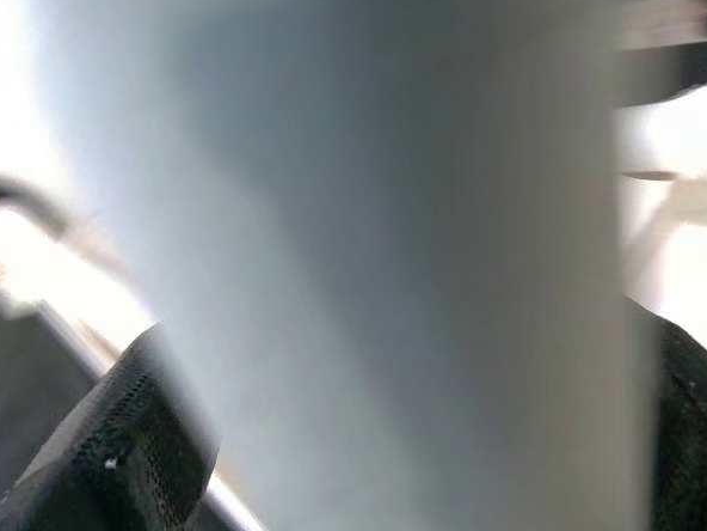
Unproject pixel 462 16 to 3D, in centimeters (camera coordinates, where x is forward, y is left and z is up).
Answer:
(6.3, -1.4, 3.3)

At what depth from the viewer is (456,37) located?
0.204ft

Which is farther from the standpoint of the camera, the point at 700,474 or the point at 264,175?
the point at 264,175

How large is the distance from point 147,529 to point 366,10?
76 millimetres

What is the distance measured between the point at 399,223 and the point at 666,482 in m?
0.055

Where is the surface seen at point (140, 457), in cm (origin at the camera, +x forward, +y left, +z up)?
(6.5, 2.9, -2.6)

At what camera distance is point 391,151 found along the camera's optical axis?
8.5 centimetres

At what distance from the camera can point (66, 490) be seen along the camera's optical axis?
5.9cm

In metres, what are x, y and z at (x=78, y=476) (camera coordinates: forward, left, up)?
(0.060, 0.034, -0.026)

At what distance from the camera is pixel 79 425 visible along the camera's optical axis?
0.214ft

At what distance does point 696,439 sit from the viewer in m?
0.065

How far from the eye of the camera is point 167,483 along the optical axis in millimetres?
69

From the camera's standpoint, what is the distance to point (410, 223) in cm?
8.0

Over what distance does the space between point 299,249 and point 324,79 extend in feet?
0.090

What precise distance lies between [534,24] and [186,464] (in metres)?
0.080

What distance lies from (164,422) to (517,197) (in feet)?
0.220

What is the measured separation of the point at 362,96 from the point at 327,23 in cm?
1.9

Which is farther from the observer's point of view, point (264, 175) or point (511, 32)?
point (264, 175)

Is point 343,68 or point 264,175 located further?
point 264,175

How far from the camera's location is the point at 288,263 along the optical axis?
8.1cm

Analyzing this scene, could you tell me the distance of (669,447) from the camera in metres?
0.069
